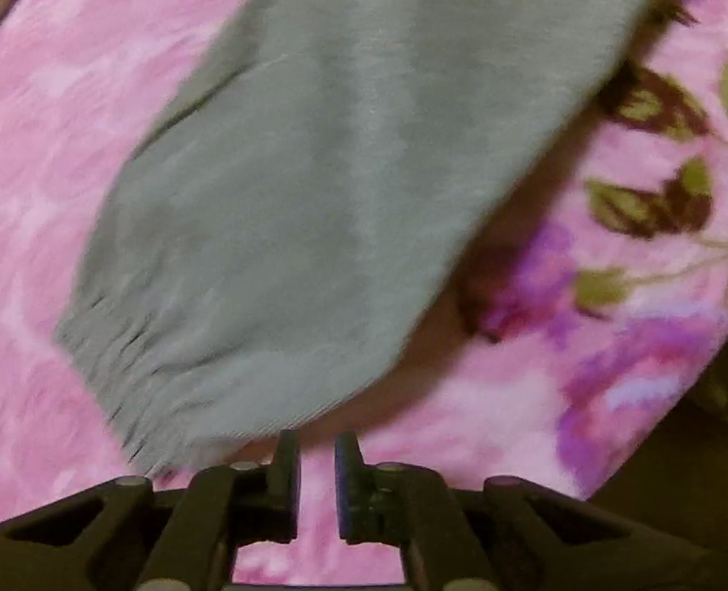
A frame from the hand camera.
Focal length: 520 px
### Compute the depth of pixel (568,229) in camera coordinates. Use centimetres.
21.1

### Tell me the distance from the camera to pixel (373,486). Use centimetres.
11.0

### Compute the norm of the vector from pixel (674,98) to pixel (81,53). Use centimetres.
46.3

### Give the depth of pixel (622,549) relative to the camera. Use centimetres.
6.8

### is pixel (434,401) further away than 54 centimeters from cam
No.

### Calculate the distance from pixel (568,229) to pixel (373,486). Use centimetres.
14.8

### From this vantage point, how far off is pixel (497,402) in centimetres?
21.0

### what depth is pixel (674,98) at
Use centimetres.
20.0

